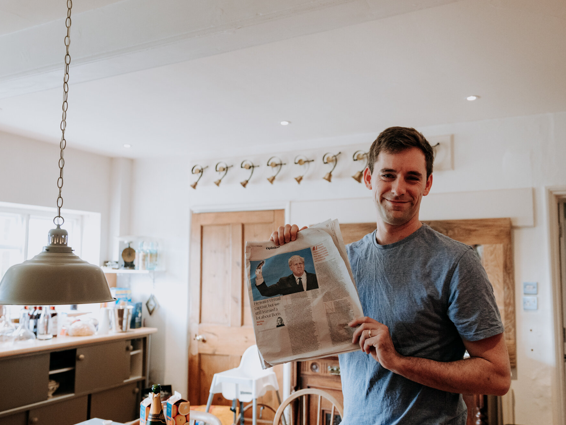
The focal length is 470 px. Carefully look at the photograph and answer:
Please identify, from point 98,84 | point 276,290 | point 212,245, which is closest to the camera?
point 276,290

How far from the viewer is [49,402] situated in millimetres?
3463

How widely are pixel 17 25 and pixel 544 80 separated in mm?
2691

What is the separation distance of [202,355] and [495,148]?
3068 millimetres

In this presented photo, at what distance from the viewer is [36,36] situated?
6.91ft

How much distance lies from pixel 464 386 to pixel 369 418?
246 millimetres

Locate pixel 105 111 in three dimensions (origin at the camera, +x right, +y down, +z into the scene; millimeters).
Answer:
(-1236, -707, 3343)

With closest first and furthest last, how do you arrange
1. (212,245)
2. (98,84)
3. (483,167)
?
(98,84)
(483,167)
(212,245)

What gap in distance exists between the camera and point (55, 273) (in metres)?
1.43

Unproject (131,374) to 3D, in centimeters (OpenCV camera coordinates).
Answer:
(-136, 146, 427)

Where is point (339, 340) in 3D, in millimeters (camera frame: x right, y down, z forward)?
(140, 317, 1160)

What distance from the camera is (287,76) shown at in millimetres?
2691

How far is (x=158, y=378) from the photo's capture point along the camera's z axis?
4.55m

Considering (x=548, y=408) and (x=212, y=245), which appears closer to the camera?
(x=548, y=408)

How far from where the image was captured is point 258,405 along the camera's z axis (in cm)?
380

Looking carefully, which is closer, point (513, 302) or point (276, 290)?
point (276, 290)

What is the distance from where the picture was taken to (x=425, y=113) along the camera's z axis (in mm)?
3286

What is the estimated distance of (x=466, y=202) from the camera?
3.38 m

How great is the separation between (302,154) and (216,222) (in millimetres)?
1047

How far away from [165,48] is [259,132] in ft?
6.75

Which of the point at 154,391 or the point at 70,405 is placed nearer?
the point at 154,391

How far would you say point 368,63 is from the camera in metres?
2.49

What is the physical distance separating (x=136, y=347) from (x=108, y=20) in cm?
320
